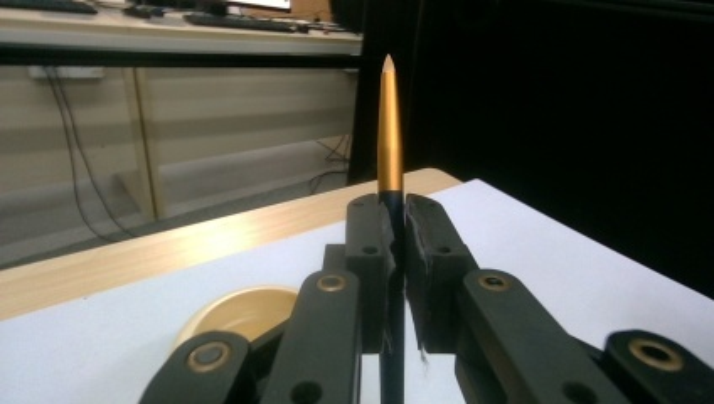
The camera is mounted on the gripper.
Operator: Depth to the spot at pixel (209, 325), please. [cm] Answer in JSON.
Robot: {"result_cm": 20.6}
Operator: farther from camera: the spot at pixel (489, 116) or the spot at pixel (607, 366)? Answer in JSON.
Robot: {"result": "spot at pixel (489, 116)"}
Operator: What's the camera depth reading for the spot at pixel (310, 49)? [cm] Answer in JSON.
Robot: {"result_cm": 137.0}
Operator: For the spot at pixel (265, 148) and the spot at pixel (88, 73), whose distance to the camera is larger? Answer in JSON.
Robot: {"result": "spot at pixel (265, 148)"}
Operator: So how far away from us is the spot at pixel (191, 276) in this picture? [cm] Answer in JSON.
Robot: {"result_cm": 35.8}
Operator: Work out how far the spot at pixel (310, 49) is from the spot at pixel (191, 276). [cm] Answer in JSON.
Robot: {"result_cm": 120.1}
